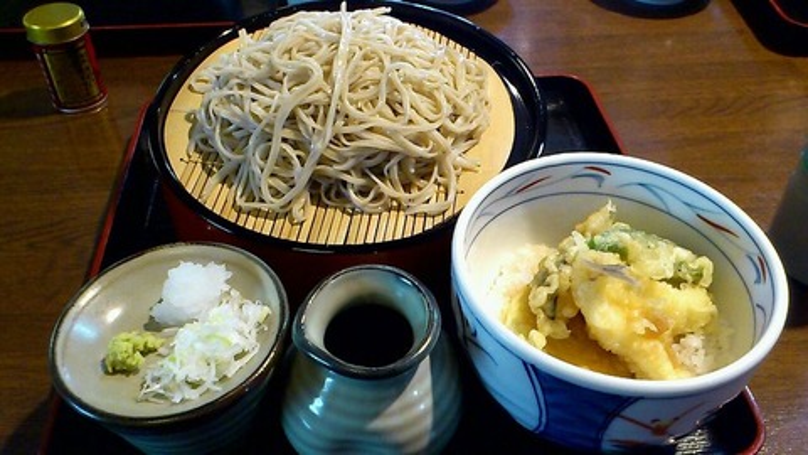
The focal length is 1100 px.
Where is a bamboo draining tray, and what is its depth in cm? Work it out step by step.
Position in the image: (332, 216)
Endpoints: (177, 176), (504, 165)
Size in pixels = sqrt((504 - 177)^2 + (176 - 165)^2) = 327 px
Actual size: about 18.0 cm
Distance = focal length * actual size / size in pixels = 1100 * 18.0 / 327 = 60.6 cm
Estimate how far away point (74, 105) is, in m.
0.77
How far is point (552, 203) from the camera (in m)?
0.56
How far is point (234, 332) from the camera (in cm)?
50.0
